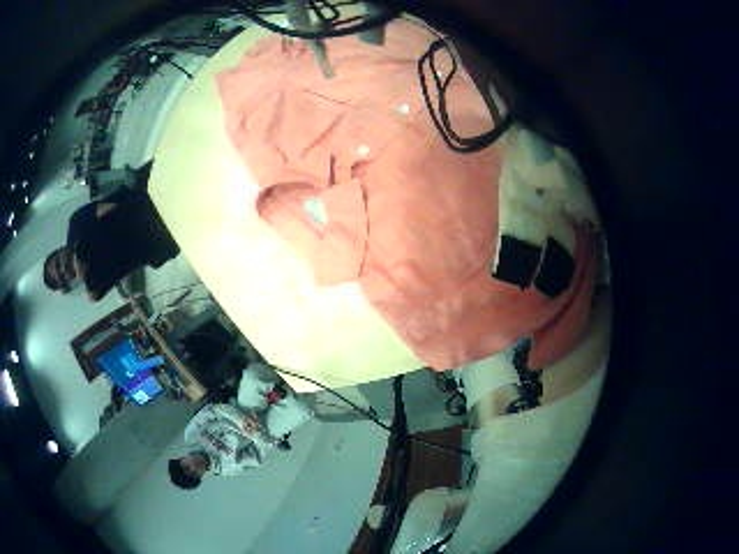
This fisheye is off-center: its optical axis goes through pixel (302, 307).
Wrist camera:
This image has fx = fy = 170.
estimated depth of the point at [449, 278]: 145 mm
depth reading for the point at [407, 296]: 177 mm
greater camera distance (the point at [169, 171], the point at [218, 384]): the point at [218, 384]
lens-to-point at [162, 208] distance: 348 mm
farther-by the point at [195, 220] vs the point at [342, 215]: 134 mm
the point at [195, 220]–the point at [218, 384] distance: 2133 mm
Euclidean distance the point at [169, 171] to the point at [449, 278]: 574 mm
